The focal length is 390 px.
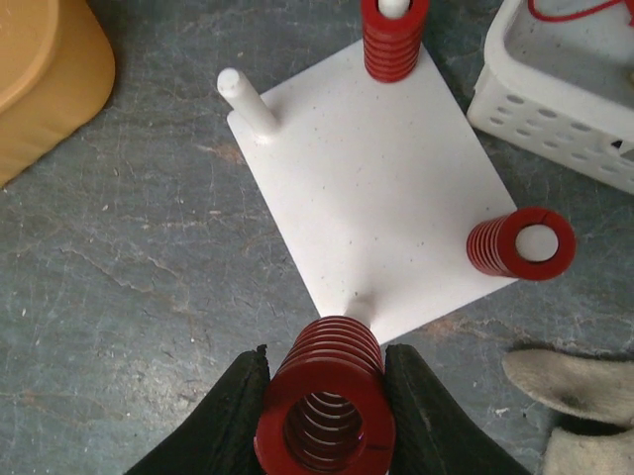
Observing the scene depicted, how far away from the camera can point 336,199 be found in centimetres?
21.6

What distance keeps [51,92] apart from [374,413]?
0.231 metres

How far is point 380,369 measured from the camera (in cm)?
9.5

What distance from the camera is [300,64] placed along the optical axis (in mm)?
239

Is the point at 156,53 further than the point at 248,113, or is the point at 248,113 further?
the point at 156,53

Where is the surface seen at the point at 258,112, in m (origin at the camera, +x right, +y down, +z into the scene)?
(-0.028, -0.061, 0.191)

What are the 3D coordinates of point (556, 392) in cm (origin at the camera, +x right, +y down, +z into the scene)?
(11.9, 7.7, 18.7)

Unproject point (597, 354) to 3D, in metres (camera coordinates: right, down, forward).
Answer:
(0.151, 0.064, 0.203)

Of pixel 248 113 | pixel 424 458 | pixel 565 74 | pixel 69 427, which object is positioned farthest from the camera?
pixel 69 427

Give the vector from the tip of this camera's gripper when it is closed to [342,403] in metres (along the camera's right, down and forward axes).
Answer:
(0.006, 0.010, 0.003)

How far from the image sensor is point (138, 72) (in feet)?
0.838

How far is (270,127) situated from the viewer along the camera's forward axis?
0.709 feet

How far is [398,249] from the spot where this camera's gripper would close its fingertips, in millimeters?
125

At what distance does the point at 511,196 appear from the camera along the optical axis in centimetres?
21.5

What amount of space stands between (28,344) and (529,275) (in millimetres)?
299

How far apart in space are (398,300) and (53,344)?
224 mm

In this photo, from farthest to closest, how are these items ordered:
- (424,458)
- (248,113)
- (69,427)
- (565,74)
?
1. (69,427)
2. (565,74)
3. (248,113)
4. (424,458)

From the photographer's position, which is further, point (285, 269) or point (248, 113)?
point (285, 269)

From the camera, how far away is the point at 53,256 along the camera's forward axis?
25.5cm

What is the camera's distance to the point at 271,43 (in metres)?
0.243

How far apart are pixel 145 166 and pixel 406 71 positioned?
0.171 metres

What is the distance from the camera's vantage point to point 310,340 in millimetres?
100

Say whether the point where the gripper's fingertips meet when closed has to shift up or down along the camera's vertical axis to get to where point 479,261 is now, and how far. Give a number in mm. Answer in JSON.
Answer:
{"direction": "up", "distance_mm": 20}

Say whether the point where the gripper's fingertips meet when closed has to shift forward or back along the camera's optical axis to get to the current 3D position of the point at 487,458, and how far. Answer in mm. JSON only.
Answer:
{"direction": "back", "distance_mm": 47}

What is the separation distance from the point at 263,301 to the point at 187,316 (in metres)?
0.049

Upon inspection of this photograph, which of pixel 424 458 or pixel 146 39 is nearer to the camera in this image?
pixel 424 458

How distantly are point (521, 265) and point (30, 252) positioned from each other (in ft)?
0.965
